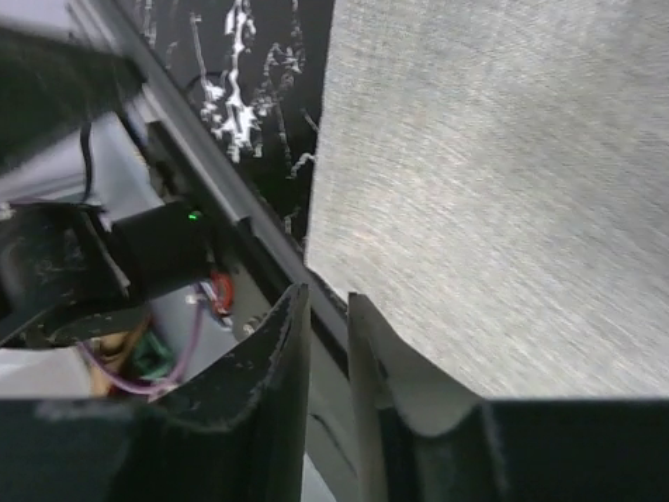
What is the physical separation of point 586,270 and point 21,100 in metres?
0.173

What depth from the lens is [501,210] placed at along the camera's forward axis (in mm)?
185

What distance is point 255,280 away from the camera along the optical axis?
36.5 cm

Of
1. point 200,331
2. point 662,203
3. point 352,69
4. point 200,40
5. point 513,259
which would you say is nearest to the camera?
point 662,203

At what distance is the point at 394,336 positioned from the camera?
0.348 ft

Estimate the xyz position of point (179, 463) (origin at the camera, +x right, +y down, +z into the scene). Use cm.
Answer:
(-1.3, 1.8, 4.6)

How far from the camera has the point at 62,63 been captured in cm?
15.3

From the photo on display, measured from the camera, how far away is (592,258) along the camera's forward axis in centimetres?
16.2

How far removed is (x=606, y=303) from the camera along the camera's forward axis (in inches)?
6.44

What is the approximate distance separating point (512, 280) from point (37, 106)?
6.31 inches

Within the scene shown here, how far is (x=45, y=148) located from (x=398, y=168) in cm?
12.6

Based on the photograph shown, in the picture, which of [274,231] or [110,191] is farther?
[110,191]

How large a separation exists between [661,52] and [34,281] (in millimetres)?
328

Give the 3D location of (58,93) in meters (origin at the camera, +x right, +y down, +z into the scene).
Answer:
(-0.080, -0.045, 0.155)

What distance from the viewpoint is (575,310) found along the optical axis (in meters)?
0.174

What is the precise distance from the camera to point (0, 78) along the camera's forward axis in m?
0.151

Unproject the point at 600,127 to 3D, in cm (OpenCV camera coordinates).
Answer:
(7.1, -3.3, 14.6)

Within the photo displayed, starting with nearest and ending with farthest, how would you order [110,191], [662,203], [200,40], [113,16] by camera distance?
[662,203], [200,40], [113,16], [110,191]

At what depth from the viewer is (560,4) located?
14.4 cm

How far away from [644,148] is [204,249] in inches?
12.17

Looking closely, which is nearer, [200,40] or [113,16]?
[200,40]

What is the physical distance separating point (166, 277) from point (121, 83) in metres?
0.236

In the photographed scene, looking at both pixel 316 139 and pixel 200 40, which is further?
pixel 200 40
